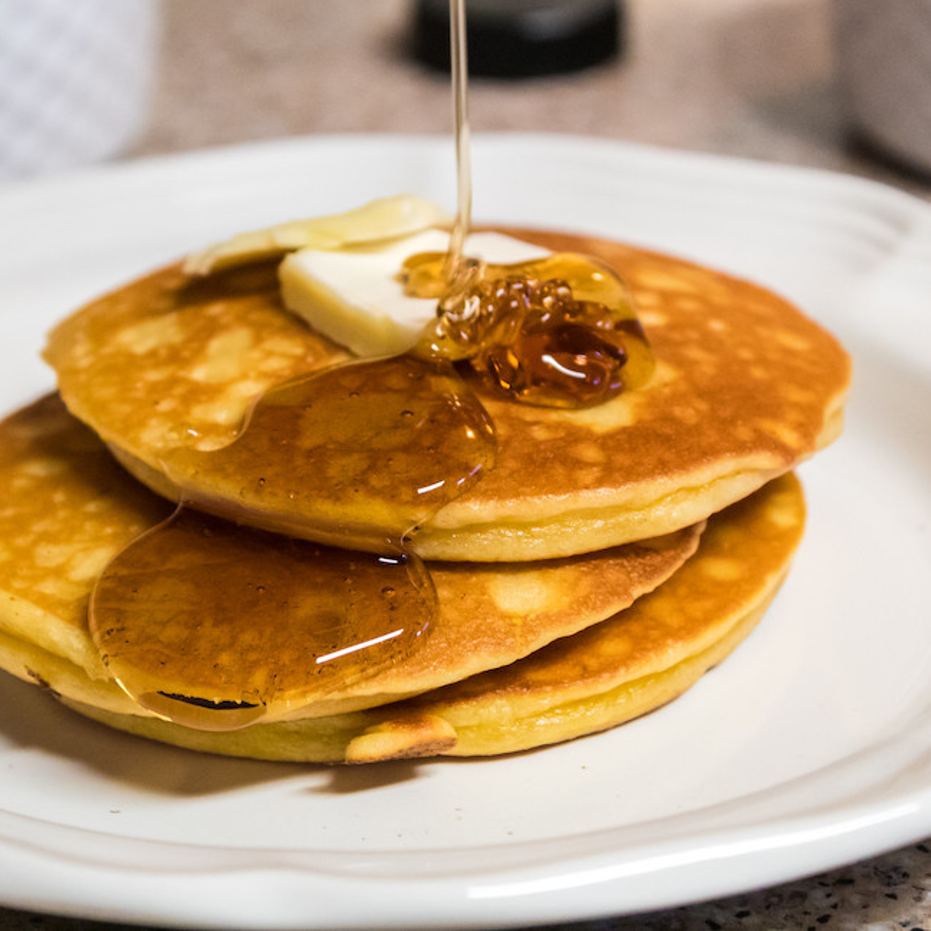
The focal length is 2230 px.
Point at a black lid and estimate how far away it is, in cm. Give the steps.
Location: (520, 20)
Edges: (415, 23), (619, 19)
Apparent size = √((619 − 415)² + (23 − 19)²) = 204 px
Real size ≈ 4.7 cm
Distance = focal length × real size ÷ apparent size = 2230 × 4.7 ÷ 204 = 51.4 cm
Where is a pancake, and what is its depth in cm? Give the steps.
Location: (546, 460)
Edges: (63, 384), (841, 425)
Apparent size = √((841 − 63)² + (425 − 384)²) = 779 px
Real size ≈ 10.1 cm
Distance = focal length × real size ÷ apparent size = 2230 × 10.1 ÷ 779 = 28.9 cm
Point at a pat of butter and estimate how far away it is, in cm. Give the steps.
Location: (378, 289)
Edges: (290, 309), (546, 250)
Apparent size = √((546 − 290)² + (309 − 250)²) = 263 px
Real size ≈ 3.5 cm
Distance = focal length × real size ÷ apparent size = 2230 × 3.5 ÷ 263 = 29.7 cm
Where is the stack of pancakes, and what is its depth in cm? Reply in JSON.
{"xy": [509, 555], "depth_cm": 27.1}
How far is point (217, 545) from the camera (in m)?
0.273
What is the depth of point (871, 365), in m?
0.343
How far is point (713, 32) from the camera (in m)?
0.559
